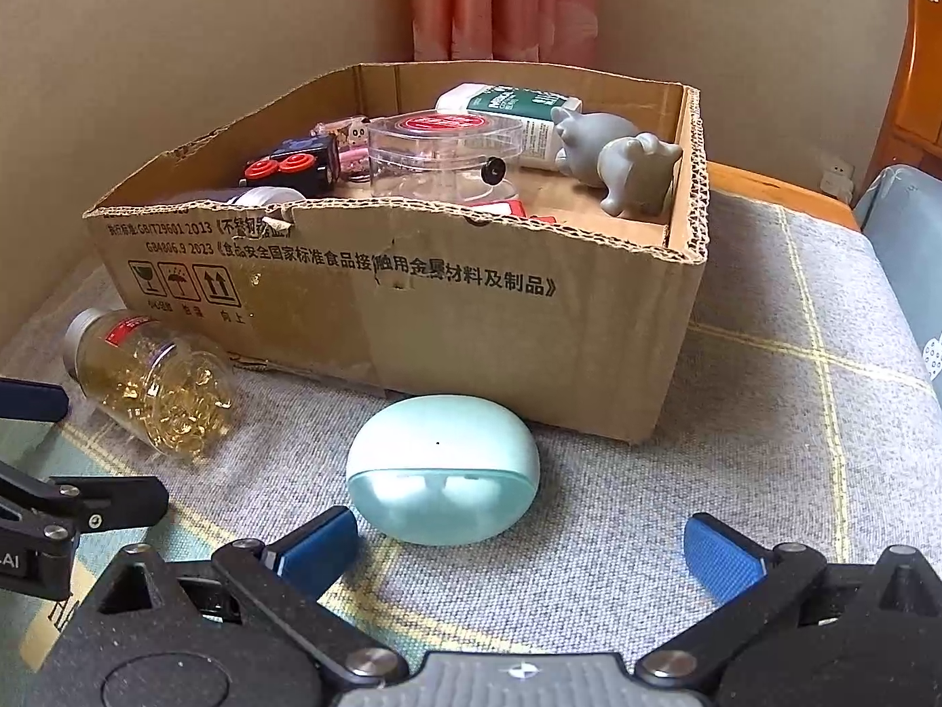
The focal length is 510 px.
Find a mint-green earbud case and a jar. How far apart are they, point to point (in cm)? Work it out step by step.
Mint-green earbud case: pixel (442, 468), depth ≈ 13.7 cm
Jar: pixel (148, 384), depth ≈ 14.6 cm
Difference across the image ≈ 11.6 cm
Depth difference = 14.6 - 13.7 = 0.9 cm
Straight-line distance = sqrt(difference across the image^2 + depth difference^2) = sqrt(11.6^2 + 0.9^2) = 11.6 cm
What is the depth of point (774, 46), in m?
0.88
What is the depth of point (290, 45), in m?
0.41
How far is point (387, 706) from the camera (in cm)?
4.8
